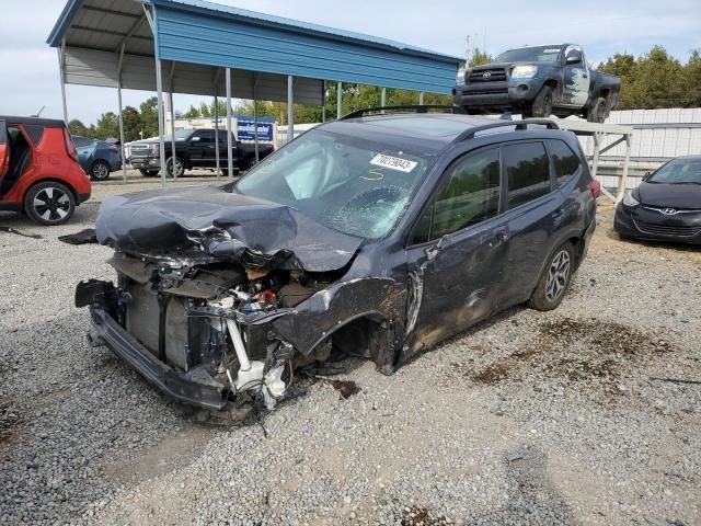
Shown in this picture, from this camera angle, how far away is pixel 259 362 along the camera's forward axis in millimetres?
2904

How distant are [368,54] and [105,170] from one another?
9.73 meters

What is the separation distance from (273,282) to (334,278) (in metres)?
0.35

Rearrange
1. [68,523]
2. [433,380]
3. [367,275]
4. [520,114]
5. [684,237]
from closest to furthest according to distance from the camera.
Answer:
[68,523] < [367,275] < [433,380] < [684,237] < [520,114]

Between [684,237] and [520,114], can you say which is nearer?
[684,237]

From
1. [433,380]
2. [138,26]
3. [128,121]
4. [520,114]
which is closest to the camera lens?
[433,380]

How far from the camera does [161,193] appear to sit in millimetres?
3658

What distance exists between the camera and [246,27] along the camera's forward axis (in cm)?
1386

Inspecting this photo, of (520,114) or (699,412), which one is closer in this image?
(699,412)

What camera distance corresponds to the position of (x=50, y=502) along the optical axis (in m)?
2.46

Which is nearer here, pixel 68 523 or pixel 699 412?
pixel 68 523

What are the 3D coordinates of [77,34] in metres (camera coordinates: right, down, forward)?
(-7.67, -6.41, 15.27)

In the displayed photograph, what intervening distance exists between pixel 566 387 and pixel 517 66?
8276 millimetres

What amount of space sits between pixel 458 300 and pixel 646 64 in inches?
1704

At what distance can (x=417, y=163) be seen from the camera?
3711 mm

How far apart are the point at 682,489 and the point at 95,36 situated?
1730 centimetres

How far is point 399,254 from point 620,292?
4.17 meters

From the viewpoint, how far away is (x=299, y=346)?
285 centimetres

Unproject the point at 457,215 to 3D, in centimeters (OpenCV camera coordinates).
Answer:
(74, -33, 377)

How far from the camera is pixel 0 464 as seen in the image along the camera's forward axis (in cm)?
271

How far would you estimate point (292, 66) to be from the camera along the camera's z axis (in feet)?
49.6

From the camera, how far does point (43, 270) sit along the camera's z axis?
640 cm

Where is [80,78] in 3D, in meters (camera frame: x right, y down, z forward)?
(-8.18, -5.59, 16.47)
